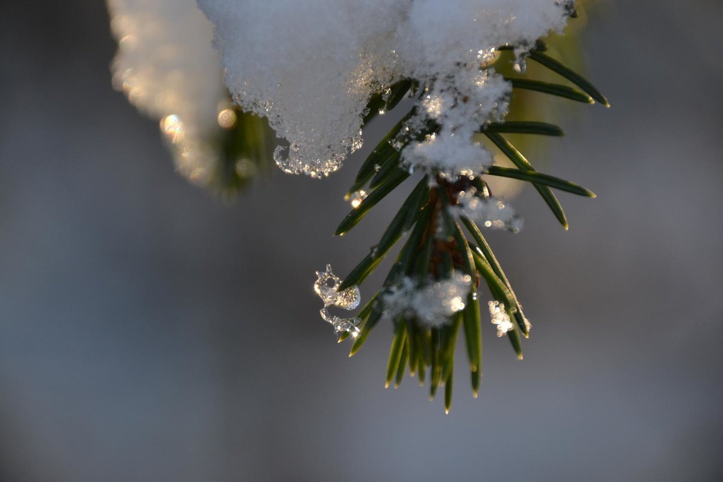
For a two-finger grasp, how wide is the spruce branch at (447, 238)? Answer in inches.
Around 1.1 in across.
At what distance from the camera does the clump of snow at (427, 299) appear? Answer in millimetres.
It's about 79 mm away.
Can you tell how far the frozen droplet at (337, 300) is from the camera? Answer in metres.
Roughly 0.098 m.
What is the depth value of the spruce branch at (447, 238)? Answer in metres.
The camera is 0.080 m from the spruce branch at (447, 238).
